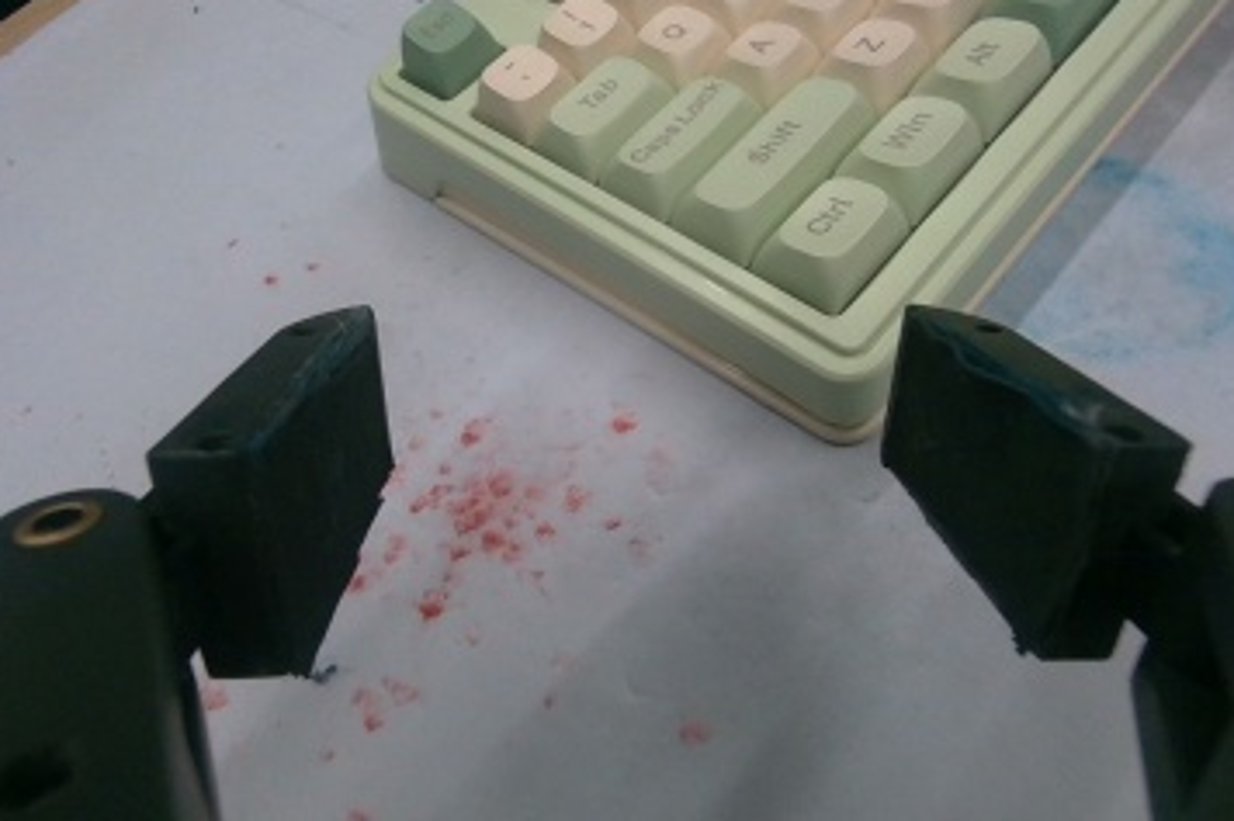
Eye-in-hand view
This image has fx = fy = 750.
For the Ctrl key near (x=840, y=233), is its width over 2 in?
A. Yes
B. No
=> B.
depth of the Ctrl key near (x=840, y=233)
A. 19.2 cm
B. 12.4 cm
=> B.
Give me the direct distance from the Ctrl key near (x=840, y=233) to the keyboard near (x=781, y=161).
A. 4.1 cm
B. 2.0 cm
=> B.
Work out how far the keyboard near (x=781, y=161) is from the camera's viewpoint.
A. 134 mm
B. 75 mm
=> A.
